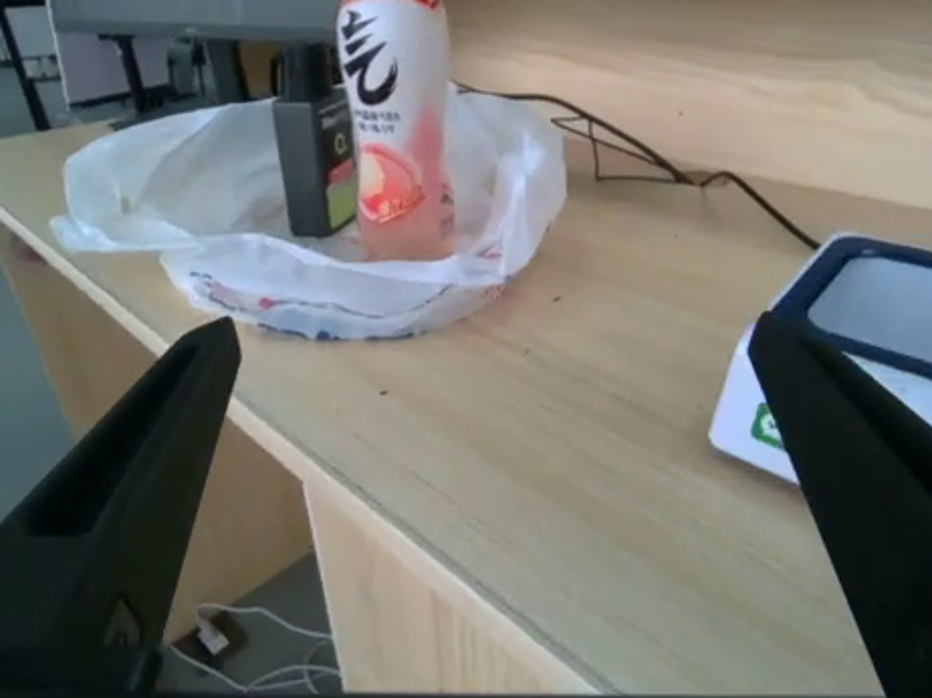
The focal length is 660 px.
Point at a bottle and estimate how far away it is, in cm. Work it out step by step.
Pixel: (313, 109)
Edges: (301, 45), (328, 235)
Apparent span = sqrt((328 - 301)^2 + (235 - 45)^2) = 192 px
Actual span ≈ 13.5 cm
Depth = focal length * actual span / apparent span = 660 * 13.5 / 192 = 46.4 cm
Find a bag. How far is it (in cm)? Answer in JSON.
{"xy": [174, 184], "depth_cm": 50.0}
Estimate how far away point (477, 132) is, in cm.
49.2
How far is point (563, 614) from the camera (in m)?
0.248
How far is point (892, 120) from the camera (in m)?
0.493
